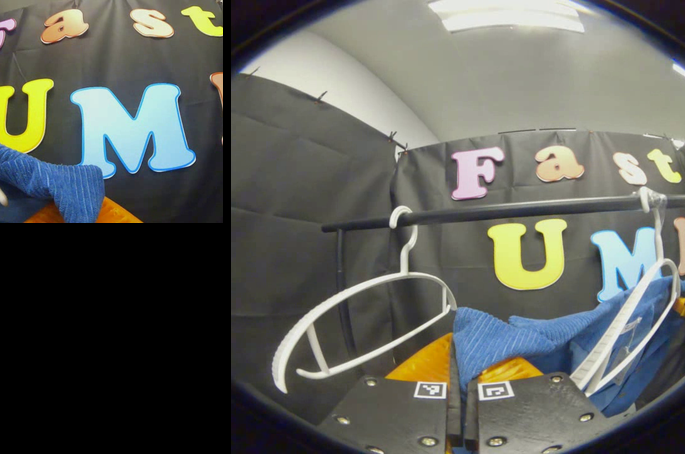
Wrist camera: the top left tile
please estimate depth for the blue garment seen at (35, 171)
approximately 107 millimeters
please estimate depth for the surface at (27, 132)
approximately 544 millimeters
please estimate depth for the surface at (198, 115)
approximately 520 millimeters
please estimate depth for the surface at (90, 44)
approximately 655 millimeters
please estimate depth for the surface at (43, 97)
approximately 584 millimeters
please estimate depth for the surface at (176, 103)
approximately 531 millimeters
